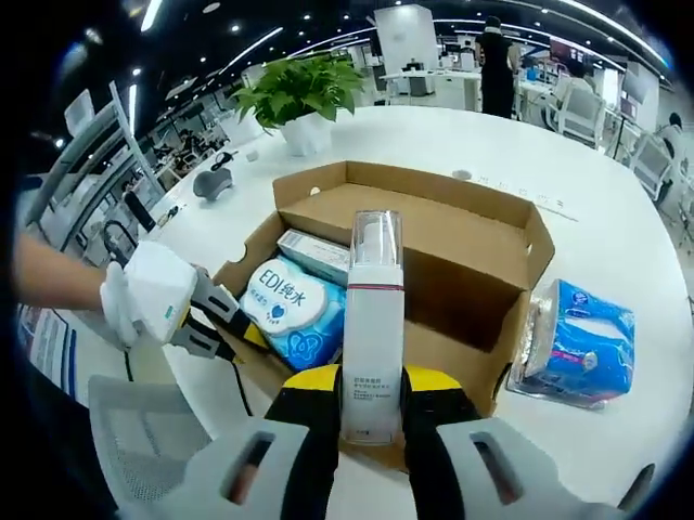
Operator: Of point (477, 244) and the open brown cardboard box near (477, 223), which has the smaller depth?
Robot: Between the open brown cardboard box near (477, 223) and point (477, 244), the nearer to the camera turns out to be point (477, 244).
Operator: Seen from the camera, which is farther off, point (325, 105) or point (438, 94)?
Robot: Of point (325, 105) and point (438, 94), the more distant from the viewpoint is point (438, 94).
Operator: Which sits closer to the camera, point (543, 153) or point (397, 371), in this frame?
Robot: Out of point (543, 153) and point (397, 371), closest to the camera is point (397, 371).
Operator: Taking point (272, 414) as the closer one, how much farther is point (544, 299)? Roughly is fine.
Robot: Subtracting the depth of point (272, 414) from that of point (544, 299) gives 5 inches.
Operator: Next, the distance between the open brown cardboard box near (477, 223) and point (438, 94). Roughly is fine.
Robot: The distance of the open brown cardboard box near (477, 223) from point (438, 94) is about 122 inches.
